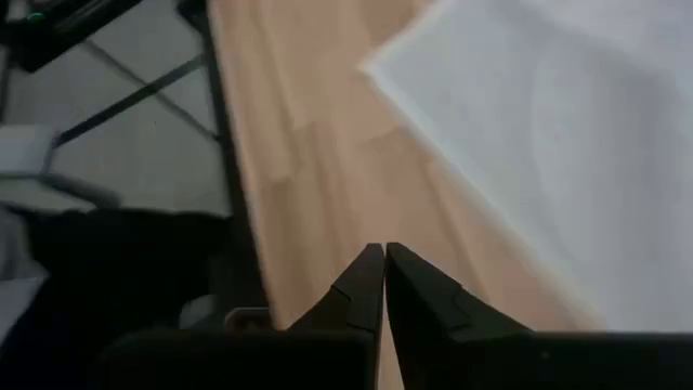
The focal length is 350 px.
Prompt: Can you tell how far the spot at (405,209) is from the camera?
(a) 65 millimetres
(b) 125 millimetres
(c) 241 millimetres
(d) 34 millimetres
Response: (c)

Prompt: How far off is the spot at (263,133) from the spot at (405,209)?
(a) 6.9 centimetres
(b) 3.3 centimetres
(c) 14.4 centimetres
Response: (c)

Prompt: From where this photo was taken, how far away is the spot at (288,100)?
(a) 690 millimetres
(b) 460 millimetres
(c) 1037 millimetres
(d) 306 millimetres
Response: (d)

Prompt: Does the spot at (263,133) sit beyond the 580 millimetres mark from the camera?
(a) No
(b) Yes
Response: (a)

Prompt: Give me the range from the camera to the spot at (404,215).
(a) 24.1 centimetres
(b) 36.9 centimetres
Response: (a)

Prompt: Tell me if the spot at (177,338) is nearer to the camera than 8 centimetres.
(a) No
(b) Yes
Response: (b)

